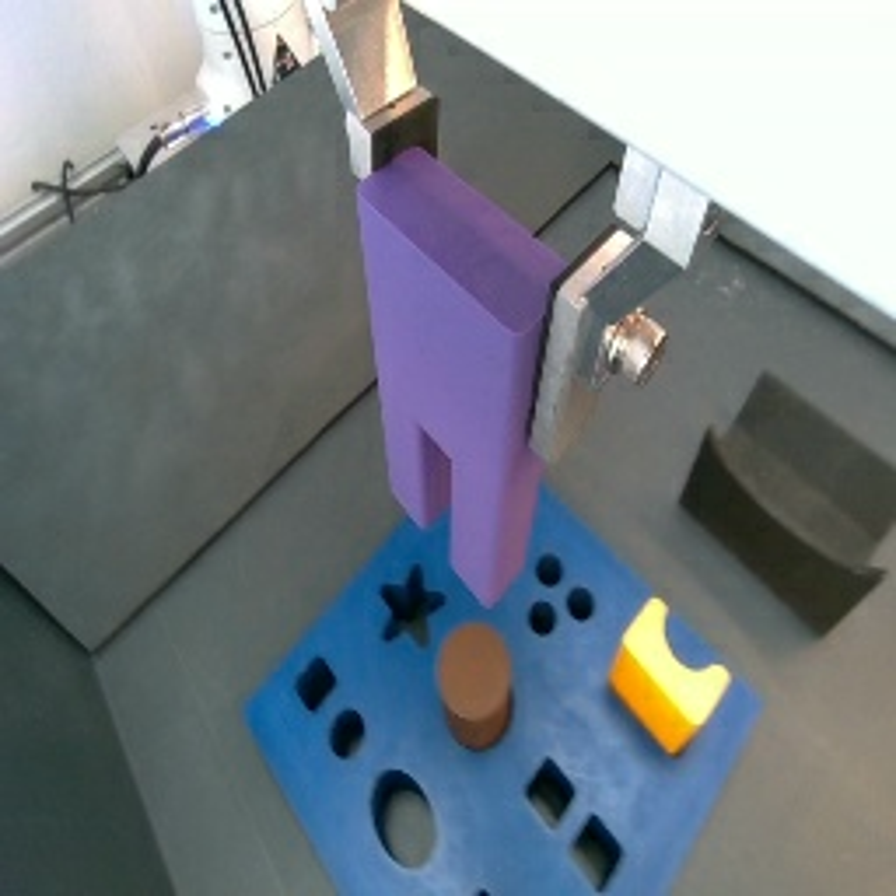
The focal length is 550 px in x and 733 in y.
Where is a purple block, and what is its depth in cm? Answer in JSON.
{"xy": [460, 292], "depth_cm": 12.0}
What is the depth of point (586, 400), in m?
0.13
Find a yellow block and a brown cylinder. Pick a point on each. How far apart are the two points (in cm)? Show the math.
Yellow block: pixel (673, 701), depth ≈ 28.3 cm
Brown cylinder: pixel (474, 659), depth ≈ 30.0 cm
Gap in the image plane ≈ 10.3 cm
Depth gap = 30.0 - 28.3 = 1.7 cm
Straight-line distance = √(gap in the image plane² + depth gap²) = √(10.3² + 1.7²) = 10.4 cm
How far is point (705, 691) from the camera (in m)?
0.28
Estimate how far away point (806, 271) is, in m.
0.52
